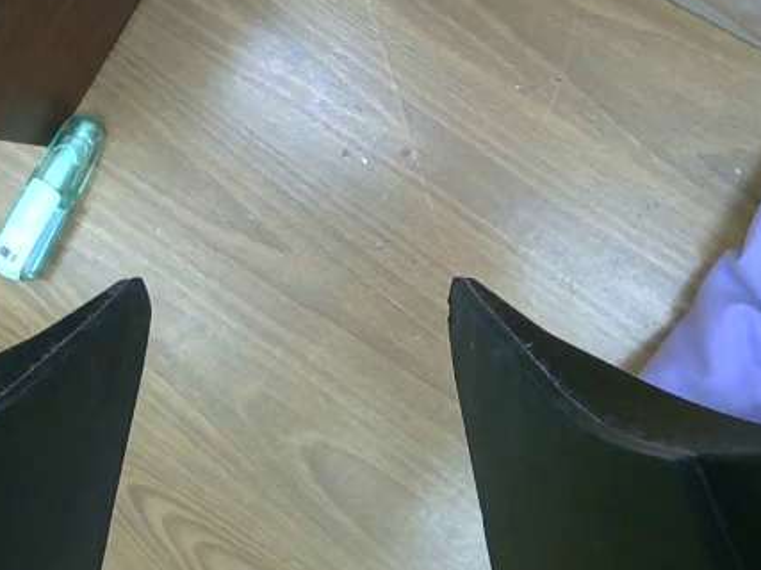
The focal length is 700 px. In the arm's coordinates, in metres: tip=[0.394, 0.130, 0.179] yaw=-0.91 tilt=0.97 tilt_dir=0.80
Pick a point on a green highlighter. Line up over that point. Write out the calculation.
Green highlighter: at (31, 230)
Going straight down, the gripper lands at: (385, 277)
Gap right in the picture: about -0.165 m
Gap up in the picture: about 0.023 m
Picture right, in the arm's axes = (cos(yaw), sin(yaw)) = (cos(-0.91), sin(-0.91)) = (0.614, -0.790)
Picture up, in the arm's axes = (-sin(yaw), cos(yaw)) = (0.790, 0.614)
Move = gap right * picture right + gap up * picture up = -0.165 * (0.614, -0.790) + 0.023 * (0.790, 0.614) = (-0.083, 0.144) m
Goal = tip + move = (0.394, 0.130) + (-0.083, 0.144) = (0.311, 0.274) m
Distance to move = sqrt((-0.083)^2 + 0.144^2) = 0.166 m
Lined up already (within 0.02 m)? 0.166 >= 0.02, so no
